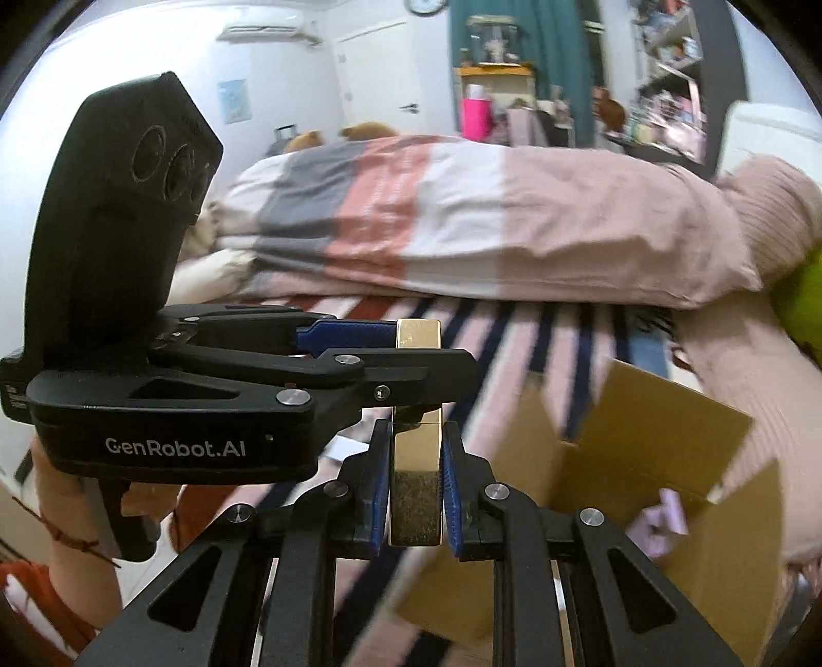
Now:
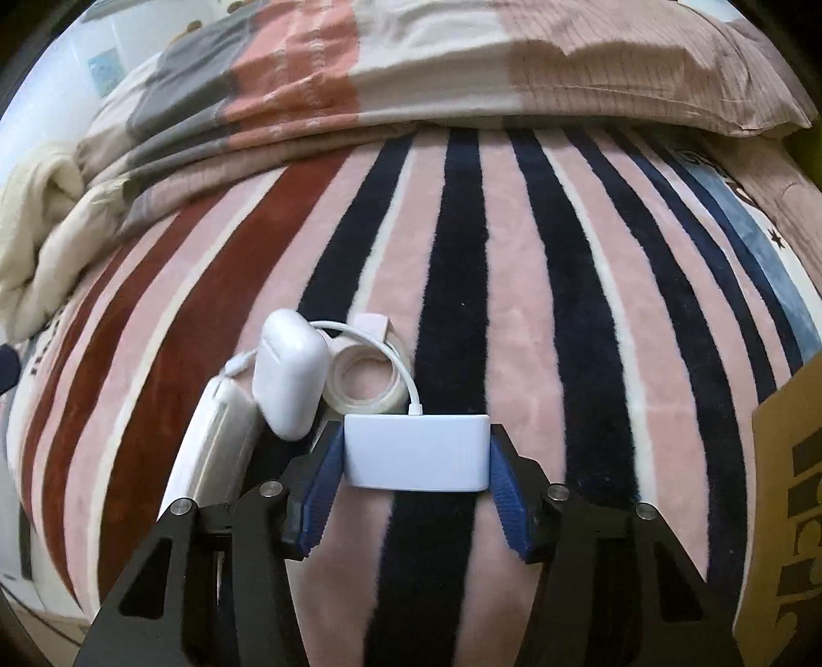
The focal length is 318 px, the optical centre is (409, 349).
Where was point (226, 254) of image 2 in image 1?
hidden
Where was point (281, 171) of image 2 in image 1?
[355, 301]
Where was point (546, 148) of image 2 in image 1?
[513, 323]
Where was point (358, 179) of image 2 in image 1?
hidden
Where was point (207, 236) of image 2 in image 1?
hidden
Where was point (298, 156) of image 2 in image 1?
[366, 294]
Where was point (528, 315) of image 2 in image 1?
hidden
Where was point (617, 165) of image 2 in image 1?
[556, 341]
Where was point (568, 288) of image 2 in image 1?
[451, 419]
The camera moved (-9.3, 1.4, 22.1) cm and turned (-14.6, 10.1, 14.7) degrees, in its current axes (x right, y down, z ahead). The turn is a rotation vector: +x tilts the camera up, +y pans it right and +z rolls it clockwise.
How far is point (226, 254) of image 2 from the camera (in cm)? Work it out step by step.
In image 1: hidden, so can't triangulate
Depth ≈ 21.5 cm
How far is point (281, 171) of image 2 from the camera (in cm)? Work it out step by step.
In image 1: (355, 301)
Lens distortion: too large to triangulate
Depth ≈ 29.4 cm
